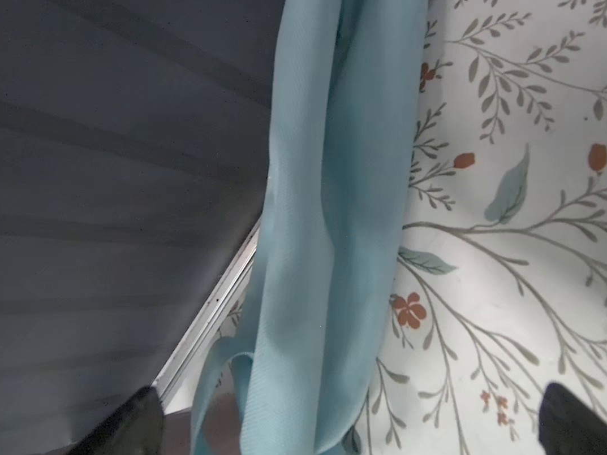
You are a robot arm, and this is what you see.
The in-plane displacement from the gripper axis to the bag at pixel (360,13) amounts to 9 mm to the right and 76 mm up.
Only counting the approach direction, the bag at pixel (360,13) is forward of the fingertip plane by 130 mm.
